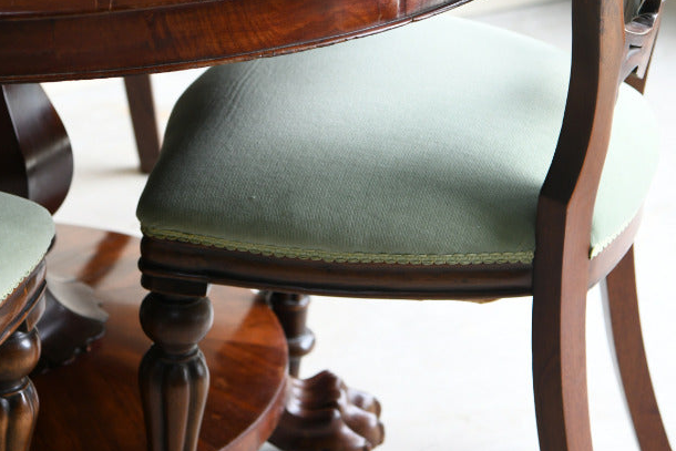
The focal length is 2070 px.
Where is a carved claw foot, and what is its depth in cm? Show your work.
Location: (328, 420)
Endpoints: (283, 414), (385, 430)
Span in the image = √((385 − 283)² + (430 − 414)²) = 103 px
True span ≈ 11.0 cm
Depth = focal length × true span ÷ span in the image = 2070 × 11.0 ÷ 103 = 221.1 cm
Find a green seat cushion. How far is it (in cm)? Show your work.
Location: (386, 150)
Endpoints: (152, 172), (655, 132)
Span in the image = √((655 − 152)² + (172 − 132)²) = 505 px
True span ≈ 45.3 cm
Depth = focal length × true span ÷ span in the image = 2070 × 45.3 ÷ 505 = 185.7 cm
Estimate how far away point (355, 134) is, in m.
1.87
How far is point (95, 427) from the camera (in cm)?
209.9
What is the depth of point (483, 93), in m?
1.93
